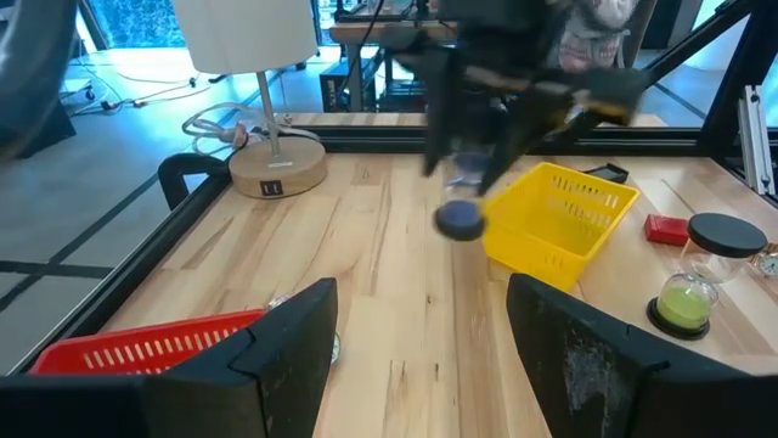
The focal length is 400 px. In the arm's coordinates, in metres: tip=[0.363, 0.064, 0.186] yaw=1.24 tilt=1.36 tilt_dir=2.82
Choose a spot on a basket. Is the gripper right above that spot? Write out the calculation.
Basket: pixel (554, 217)
Spot straight below the gripper: below the picture
Offset right in the picture ≈ 0.176 m
Offset up in the picture ≈ 0.325 m
Picture right, in the arm's axes = (cos(yaw), sin(yaw)) = (cos(1.24), sin(1.24)) = (0.325, 0.946)
Picture up, in the arm's axes = (-sin(yaw), cos(yaw)) = (-0.946, 0.325)
Move = offset right × picture right + offset up × picture up = 0.176 × (0.325, 0.946) + 0.325 × (-0.946, 0.325) = (-0.250, 0.272) m
New position = tip + move = (0.363, 0.064) + (-0.250, 0.272) = (0.113, 0.336) m
Length of the move = √((-0.250)² + 0.272²) = 0.369 m
Lined up (within 0.02 m)? 0.369 ≥ 0.02, so no
